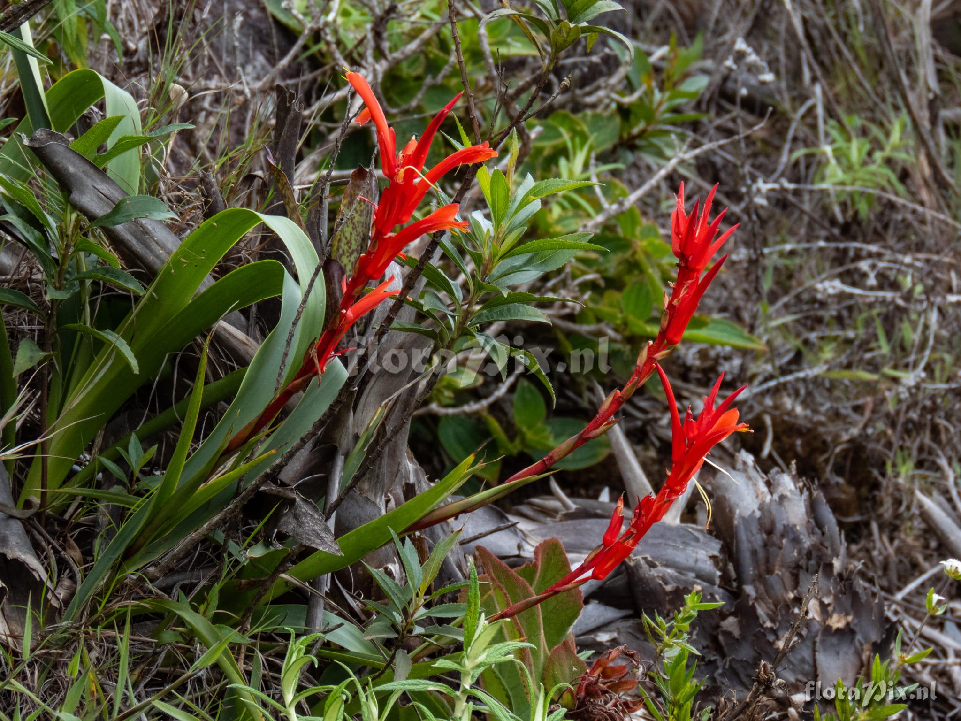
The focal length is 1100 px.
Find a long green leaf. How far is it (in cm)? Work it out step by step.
Position in the image: (177, 324)
Edges: (21, 497), (289, 220)
Size in pixels = sqrt((289 - 21)**2 + (497 - 220)**2) = 385 px
Physical size ~ 23.6 cm
Distance from the camera = focal length * physical size / size in pixels = 1100 * 23.6 / 385 = 67.4 cm
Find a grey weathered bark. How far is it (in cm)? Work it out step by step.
Position in the image: (129, 233)
Edges: (34, 134), (252, 358)
Size in pixels = sqrt((252 - 34)**2 + (358 - 134)**2) = 313 px
Physical size ~ 18.5 cm
Distance from the camera = focal length * physical size / size in pixels = 1100 * 18.5 / 313 = 65.0 cm
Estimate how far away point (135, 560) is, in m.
0.633
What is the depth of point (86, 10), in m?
0.829
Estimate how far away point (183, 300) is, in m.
0.674
